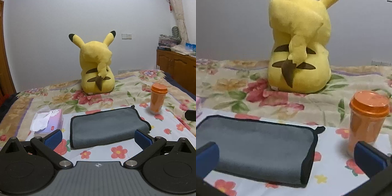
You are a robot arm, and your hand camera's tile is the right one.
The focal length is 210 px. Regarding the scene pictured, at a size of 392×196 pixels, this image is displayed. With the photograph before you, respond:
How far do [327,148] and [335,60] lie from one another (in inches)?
53.12

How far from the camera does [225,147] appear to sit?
1.358 feet

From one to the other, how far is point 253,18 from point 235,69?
2.874 feet

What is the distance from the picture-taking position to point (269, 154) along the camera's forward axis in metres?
0.407

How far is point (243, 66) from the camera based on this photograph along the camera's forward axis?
100.2cm

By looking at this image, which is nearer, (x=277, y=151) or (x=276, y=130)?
(x=277, y=151)

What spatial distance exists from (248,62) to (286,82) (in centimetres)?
41.7

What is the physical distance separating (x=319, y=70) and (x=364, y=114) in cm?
38.8

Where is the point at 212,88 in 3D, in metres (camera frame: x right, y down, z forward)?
(-0.329, -0.039, 0.786)

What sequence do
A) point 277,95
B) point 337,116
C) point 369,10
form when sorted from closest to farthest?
point 337,116 < point 277,95 < point 369,10

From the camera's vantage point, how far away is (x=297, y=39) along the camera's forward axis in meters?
0.647

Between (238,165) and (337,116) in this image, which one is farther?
(337,116)

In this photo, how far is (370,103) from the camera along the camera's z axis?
363 millimetres

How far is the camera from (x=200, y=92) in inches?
29.40

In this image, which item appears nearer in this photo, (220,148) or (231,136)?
(220,148)

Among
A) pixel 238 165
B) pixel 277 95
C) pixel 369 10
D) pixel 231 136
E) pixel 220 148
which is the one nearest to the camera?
pixel 238 165

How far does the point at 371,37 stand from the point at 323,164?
1.429 m

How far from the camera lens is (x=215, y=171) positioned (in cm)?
36.9

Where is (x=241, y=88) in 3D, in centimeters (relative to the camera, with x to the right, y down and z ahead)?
(-20.7, -3.7, 79.7)

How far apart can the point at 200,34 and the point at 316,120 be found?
1.728 meters

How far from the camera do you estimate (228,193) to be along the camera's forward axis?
32.4 centimetres

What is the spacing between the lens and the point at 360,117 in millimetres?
372

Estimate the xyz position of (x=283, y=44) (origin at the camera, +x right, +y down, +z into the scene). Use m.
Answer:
(-0.035, -0.192, 0.720)
